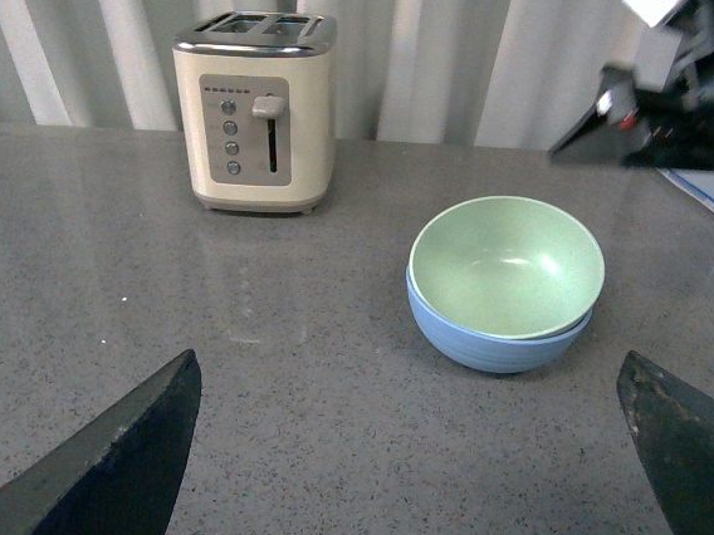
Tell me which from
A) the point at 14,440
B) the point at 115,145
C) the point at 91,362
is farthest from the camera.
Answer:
the point at 115,145

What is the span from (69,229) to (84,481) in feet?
1.73

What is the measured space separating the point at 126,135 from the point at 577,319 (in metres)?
0.72

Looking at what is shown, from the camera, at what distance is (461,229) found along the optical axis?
0.40 m

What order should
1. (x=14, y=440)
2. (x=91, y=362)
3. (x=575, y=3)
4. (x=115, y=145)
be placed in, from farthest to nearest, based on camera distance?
1. (x=115, y=145)
2. (x=575, y=3)
3. (x=91, y=362)
4. (x=14, y=440)

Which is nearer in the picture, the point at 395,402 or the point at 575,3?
the point at 395,402

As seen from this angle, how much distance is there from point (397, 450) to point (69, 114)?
0.74 m

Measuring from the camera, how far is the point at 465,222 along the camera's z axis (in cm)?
39.8

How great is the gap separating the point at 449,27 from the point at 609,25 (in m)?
0.23

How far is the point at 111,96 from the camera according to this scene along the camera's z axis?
0.77 meters

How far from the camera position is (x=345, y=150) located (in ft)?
2.49

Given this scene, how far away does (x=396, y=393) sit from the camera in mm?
343

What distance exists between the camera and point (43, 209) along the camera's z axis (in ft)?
1.82

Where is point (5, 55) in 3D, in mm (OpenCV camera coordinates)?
(-519, -313, 733)

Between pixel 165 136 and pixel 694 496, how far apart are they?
2.701 ft

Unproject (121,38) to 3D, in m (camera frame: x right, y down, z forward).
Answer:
(-0.327, -0.318, 0.688)

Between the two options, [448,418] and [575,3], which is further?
[575,3]

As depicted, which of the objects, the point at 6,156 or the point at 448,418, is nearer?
the point at 448,418

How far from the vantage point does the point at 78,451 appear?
7.1 centimetres

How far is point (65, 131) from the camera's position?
0.79m

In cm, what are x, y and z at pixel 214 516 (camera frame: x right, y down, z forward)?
(-7.5, 13.1, 26.4)

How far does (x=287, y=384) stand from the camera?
1.136 feet

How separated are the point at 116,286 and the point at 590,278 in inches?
15.07
